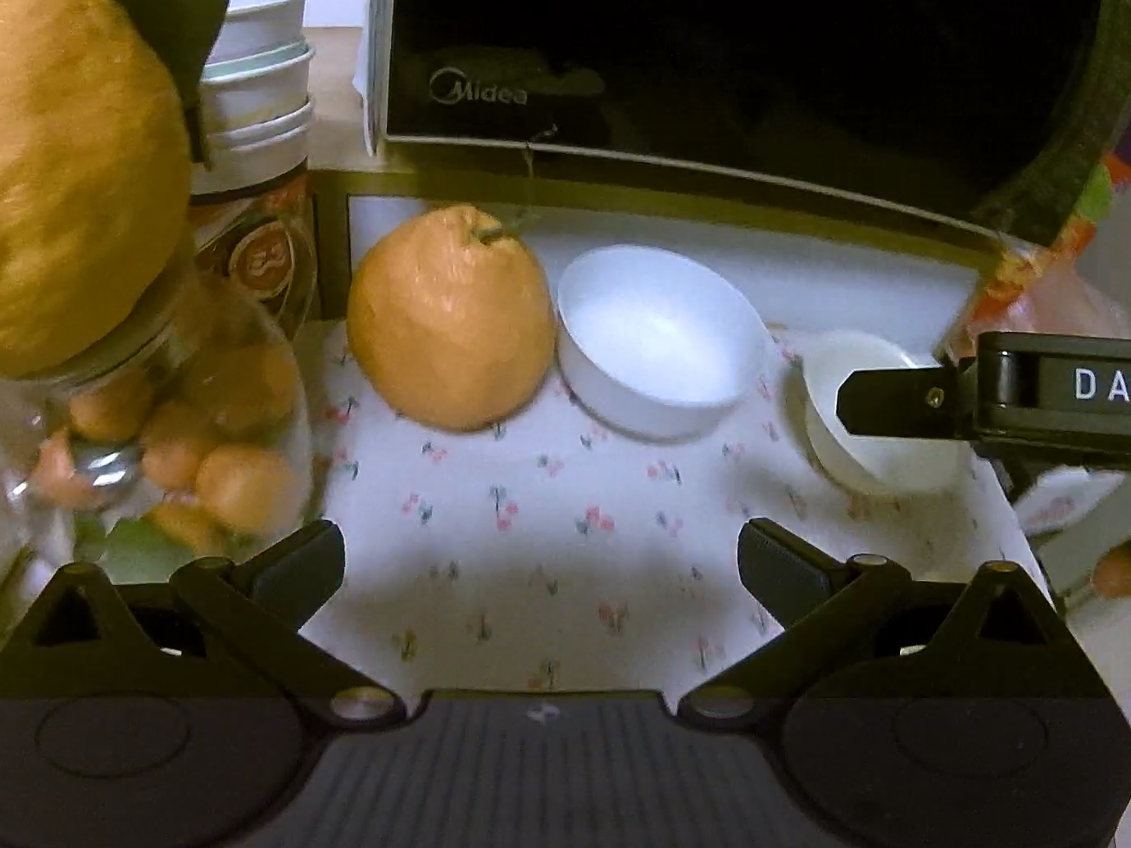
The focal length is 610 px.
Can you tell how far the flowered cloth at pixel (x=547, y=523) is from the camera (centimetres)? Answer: Approx. 25.9 centimetres.
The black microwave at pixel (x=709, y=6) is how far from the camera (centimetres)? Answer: Approx. 19.9 centimetres.
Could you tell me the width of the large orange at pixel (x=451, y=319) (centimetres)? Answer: Approx. 9.0 centimetres.
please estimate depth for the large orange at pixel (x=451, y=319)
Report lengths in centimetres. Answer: Approx. 23.5 centimetres.
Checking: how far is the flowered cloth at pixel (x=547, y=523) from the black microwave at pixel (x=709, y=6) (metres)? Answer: Approx. 0.225 metres.
